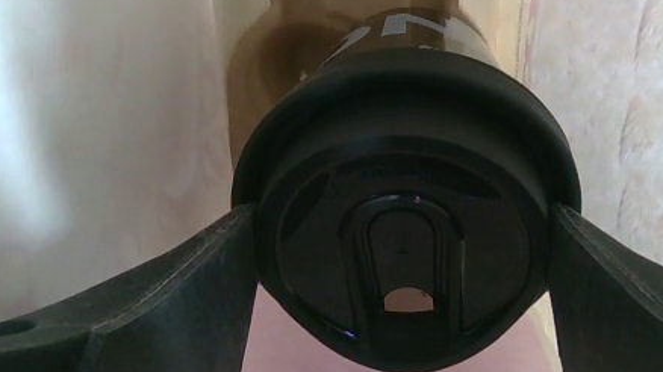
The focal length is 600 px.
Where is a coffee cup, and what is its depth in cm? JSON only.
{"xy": [377, 120], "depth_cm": 12.8}
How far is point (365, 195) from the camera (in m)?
0.133
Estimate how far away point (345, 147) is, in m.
0.124
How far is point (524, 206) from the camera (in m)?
0.131
